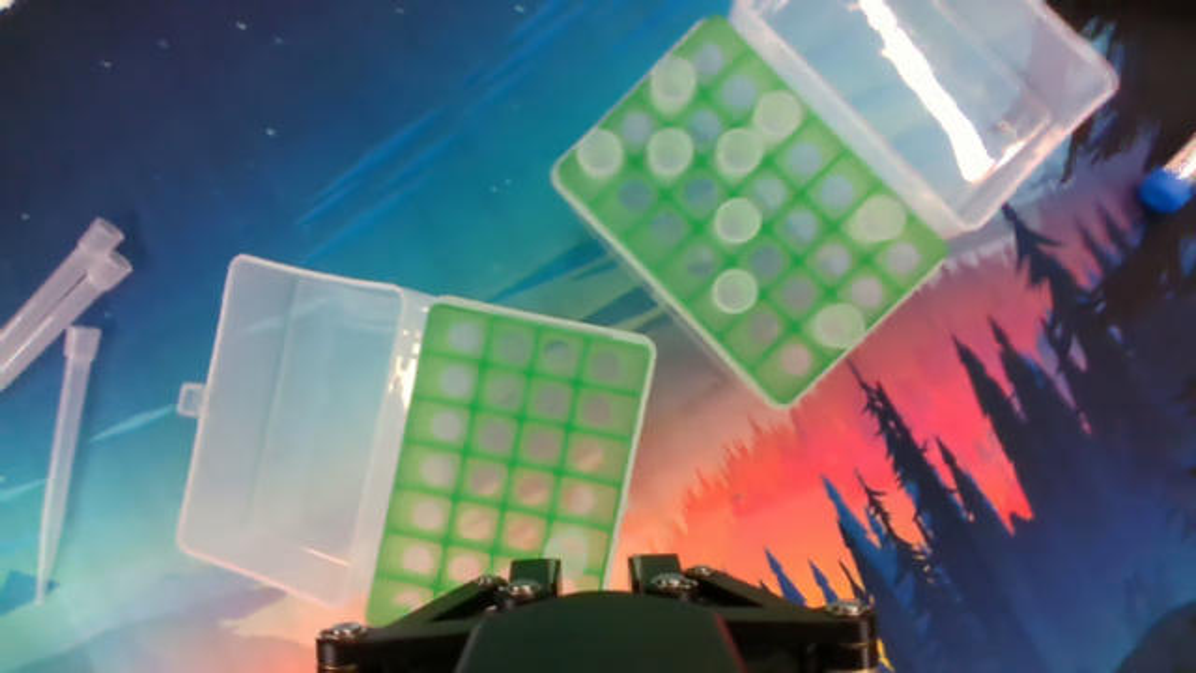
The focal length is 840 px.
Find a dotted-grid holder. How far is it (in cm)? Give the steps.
Pixel: (716, 184)
Edge pixels: (630, 95), (866, 333)
Apparent size = √((866 - 630)² + (333 - 95)²) = 335 px
Physical size ≈ 11.9 cm
Depth = focal length · physical size / apparent size = 840 · 11.9 / 335 = 29.8 cm
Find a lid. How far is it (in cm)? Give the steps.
Pixel: (296, 408)
Edge pixels: (257, 578), (320, 274)
Apparent size = √((320 - 257)² + (578 - 274)²) = 310 px
Physical size ≈ 16.2 cm
Depth = focal length · physical size / apparent size = 840 · 16.2 / 310 = 43.9 cm
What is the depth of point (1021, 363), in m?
0.436
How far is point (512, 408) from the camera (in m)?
0.310
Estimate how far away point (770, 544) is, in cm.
44.0
